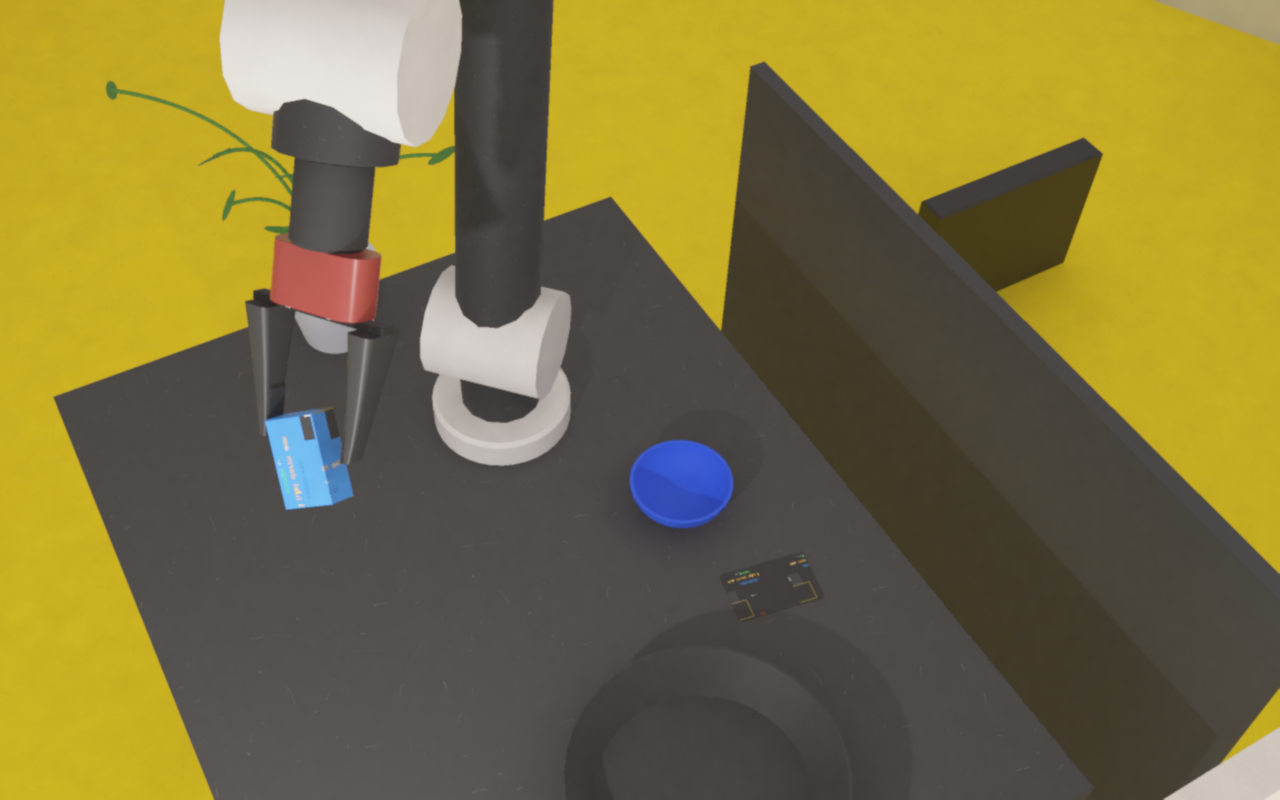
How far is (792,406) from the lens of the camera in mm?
1891

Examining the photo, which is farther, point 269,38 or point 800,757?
point 800,757

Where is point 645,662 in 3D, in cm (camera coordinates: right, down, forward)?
(0.5, 22.8, 122.1)

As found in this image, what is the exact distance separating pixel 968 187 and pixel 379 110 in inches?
68.00

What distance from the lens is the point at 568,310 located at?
137.0 cm

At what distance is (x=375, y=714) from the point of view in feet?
4.03

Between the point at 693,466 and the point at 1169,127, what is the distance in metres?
2.00

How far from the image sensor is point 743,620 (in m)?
1.30

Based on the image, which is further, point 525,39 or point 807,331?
point 807,331

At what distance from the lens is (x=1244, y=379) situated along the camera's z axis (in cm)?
251.2

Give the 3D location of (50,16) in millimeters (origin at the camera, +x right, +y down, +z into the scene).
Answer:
(-1299, -845, 3094)

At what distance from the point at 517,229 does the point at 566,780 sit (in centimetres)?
47.2

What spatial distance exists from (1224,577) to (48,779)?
156.5 centimetres

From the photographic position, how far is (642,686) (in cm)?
122.7

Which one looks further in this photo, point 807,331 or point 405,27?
point 807,331

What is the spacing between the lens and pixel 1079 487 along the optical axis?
4.559 ft

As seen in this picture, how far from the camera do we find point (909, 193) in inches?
110.47

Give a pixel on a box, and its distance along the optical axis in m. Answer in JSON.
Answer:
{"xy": [309, 458], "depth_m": 0.952}
